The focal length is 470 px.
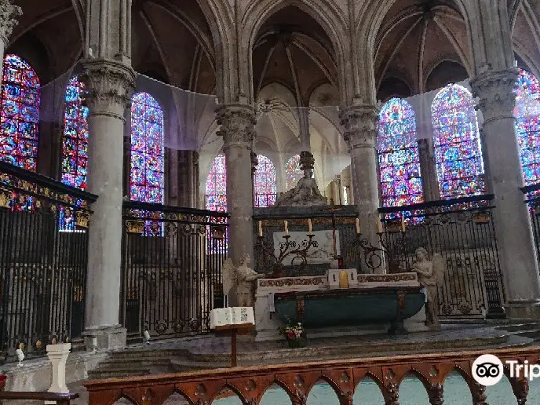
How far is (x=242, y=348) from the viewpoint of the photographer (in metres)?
8.93

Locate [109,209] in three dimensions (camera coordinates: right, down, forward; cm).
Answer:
(-349, 16, 1048)

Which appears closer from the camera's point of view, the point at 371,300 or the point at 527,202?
the point at 371,300

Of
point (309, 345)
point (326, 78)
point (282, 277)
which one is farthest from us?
point (326, 78)

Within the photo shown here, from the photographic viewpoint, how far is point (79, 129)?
19.1m

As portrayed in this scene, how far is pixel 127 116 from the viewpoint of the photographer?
1883cm

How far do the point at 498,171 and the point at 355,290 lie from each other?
603 cm

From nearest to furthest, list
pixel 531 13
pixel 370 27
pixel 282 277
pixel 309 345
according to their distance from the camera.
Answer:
pixel 309 345 → pixel 282 277 → pixel 370 27 → pixel 531 13

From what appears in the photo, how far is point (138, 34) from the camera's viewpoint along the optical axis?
20092 mm

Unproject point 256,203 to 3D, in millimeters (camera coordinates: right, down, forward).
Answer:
(-722, 64, 25498)

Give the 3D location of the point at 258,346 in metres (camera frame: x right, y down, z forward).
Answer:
(-0.21, 2.80, 9.18)

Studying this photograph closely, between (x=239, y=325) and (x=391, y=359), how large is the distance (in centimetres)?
220

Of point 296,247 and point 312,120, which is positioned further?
point 312,120

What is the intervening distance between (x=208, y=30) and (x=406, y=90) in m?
10.4

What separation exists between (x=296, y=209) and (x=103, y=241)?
6319mm

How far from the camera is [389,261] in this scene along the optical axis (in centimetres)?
1098

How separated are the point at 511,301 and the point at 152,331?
37.3 feet

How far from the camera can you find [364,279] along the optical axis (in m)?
10.5

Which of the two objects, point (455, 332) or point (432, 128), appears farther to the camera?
point (432, 128)

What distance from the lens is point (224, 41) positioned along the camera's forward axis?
15178 mm

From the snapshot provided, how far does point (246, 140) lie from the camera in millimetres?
14662

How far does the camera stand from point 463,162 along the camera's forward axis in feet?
69.6

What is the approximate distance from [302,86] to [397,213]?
11.1 m
